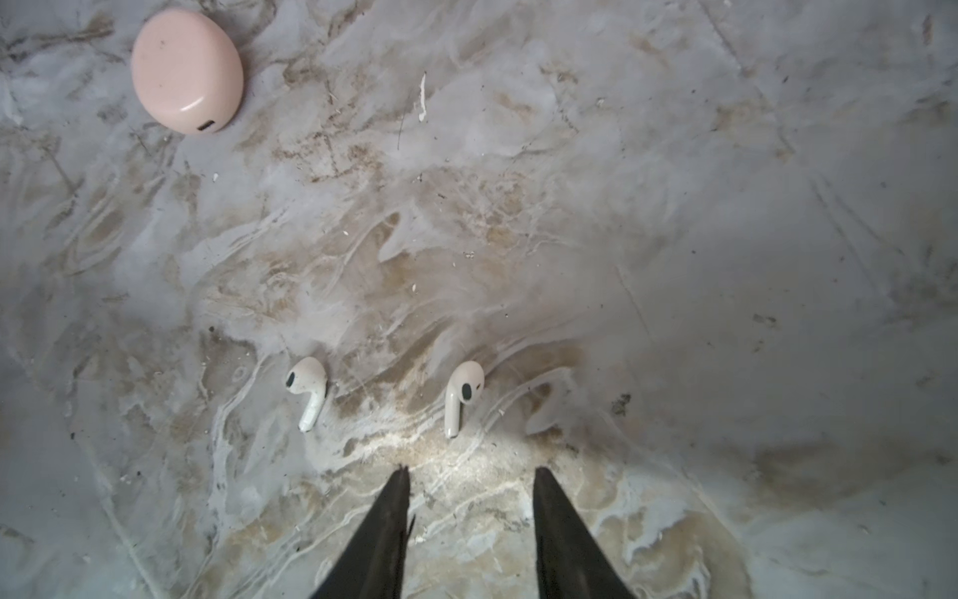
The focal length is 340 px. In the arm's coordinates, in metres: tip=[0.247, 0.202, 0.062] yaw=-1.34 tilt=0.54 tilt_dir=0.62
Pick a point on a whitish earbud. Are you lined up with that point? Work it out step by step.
Whitish earbud: at (467, 379)
Going straight down, the gripper lands at: (494, 426)
Error right in the image ≈ -0.010 m
Error up in the image ≈ 0.020 m
Image right, in the arm's axes = (cos(yaw), sin(yaw)) = (cos(-1.34), sin(-1.34)) = (0.229, -0.973)
Image up, in the arm's axes = (-sin(yaw), cos(yaw)) = (0.973, 0.229)
Move = error right × image right + error up × image up = -0.010 × (0.229, -0.973) + 0.020 × (0.973, 0.229) = (0.017, 0.014) m
Target = tip + move = (0.247, 0.202) + (0.017, 0.014) = (0.264, 0.216) m
Length of the move = √(0.017² + 0.014²) = 0.022 m
Lined up (within 0.02 m)? 0.022 ≥ 0.02, so no
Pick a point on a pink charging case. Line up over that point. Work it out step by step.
Pink charging case: at (187, 67)
Going straight down, the gripper lands at: (494, 426)
Error right in the image ≈ -0.131 m
Error up in the image ≈ 0.148 m
Image right, in the arm's axes = (cos(yaw), sin(yaw)) = (cos(-1.34), sin(-1.34)) = (0.229, -0.973)
Image up, in the arm's axes = (-sin(yaw), cos(yaw)) = (0.973, 0.229)
Move = error right × image right + error up × image up = -0.131 × (0.229, -0.973) + 0.148 × (0.973, 0.229) = (0.114, 0.161) m
Target = tip + move = (0.247, 0.202) + (0.114, 0.161) = (0.361, 0.363) m
Length of the move = √(0.114² + 0.161²) = 0.197 m
Already lined up (within 0.02 m)? 0.197 ≥ 0.02, so no
